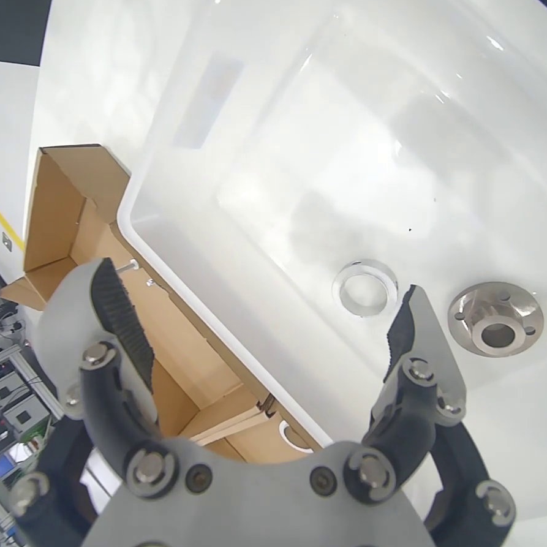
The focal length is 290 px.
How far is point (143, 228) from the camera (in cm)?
21.1
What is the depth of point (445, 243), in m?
0.198
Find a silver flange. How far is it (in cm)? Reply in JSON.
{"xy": [494, 318], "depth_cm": 17.9}
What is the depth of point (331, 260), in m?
0.242
